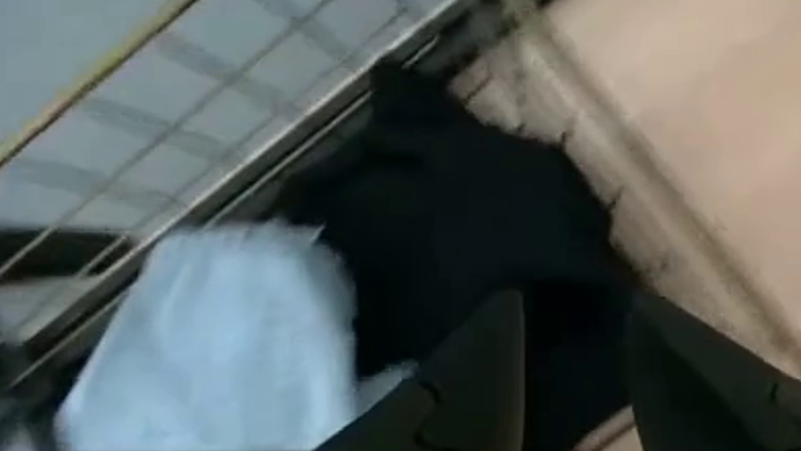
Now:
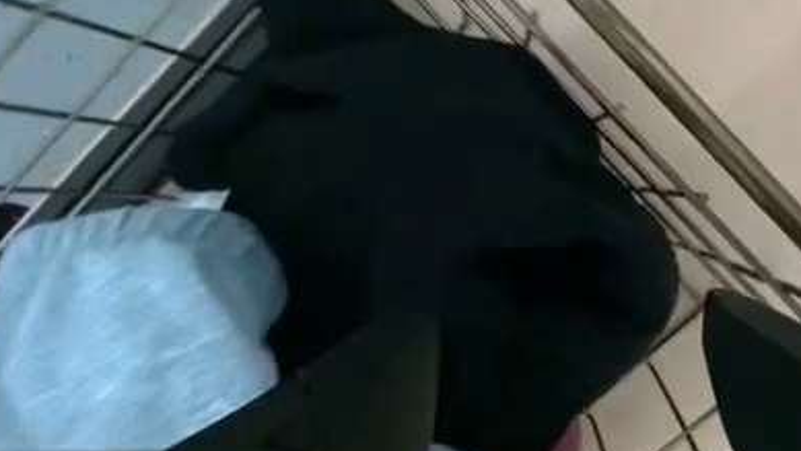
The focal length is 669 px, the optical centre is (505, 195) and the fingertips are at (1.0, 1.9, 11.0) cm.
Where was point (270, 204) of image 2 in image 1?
[355, 236]
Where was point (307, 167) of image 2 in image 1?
[390, 211]
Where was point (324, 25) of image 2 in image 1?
[418, 110]
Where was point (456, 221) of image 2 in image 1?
[491, 265]
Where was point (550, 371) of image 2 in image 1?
[550, 398]
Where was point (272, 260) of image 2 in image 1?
[351, 279]
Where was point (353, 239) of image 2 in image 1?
[415, 270]
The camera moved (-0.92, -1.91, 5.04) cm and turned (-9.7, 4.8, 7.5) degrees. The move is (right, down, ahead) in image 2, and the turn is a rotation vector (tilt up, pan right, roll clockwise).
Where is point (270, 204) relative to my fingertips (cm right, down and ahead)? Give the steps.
Same point in image 1: (355, 236)
Lens distortion: small
Corrected for the turn = (355, 236) rotated by (9.7, -4.8, -7.5) degrees = (294, 146)
Disparity in y = 146 - 204 = -58 px
Pixels from centre = 146 - 195 = -49 px
Depth = (focal length * move down - pixels from centre * move ahead) / disparity = (669 * (-1.91) - (-49) * 5.04) / (-58) = (-1277.79 - (-246.96)) / (-58) = -1030.83 / (-58) = 17.8 cm
Right of the camera = (x - centre x) * depth / focal length = (270 - 505) * 17.8 / 669 = -6.3 cm
Down from the camera = (y - centre y) * depth / focal length = (204 - 195) * 17.8 / 669 = 0.2 cm
Offset = (right, down, depth) - fingertips = (-6.3, 0.2, 17.8) - (1.0, 1.9, 11.0) = (-7.3, -1.7, 6.8) cm
If I closed now, would that point be between the fingertips? no
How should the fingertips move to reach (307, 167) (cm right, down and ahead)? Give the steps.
Same point in image 1: (390, 211)
Lens distortion: small
Corrected for the turn = (390, 211) rotated by (9.7, -4.8, -7.5) degrees = (326, 116)
Disparity in y = 116 - 167 = -51 px
Pixels from centre = 116 - 195 = -79 px
Depth = (focal length * move down - pixels from centre * move ahead) / disparity = (669 * (-1.91) - (-79) * 5.04) / (-51) = (-1277.79 - (-398.16)) / (-51) = -879.63 / (-51) = 17.2 cm
Right of the camera = (x - centre x) * depth / focal length = (307 - 505) * 17.2 / 669 = -5.1 cm
Down from the camera = (y - centre y) * depth / focal length = (167 - 195) * 17.2 / 669 = -0.7 cm
Offset = (right, down, depth) - fingertips = (-5.1, -0.7, 17.2) - (1.0, 1.9, 11.0) = (-6.1, -2.6, 6.2) cm
If I closed now, would that point be between the fingertips? no
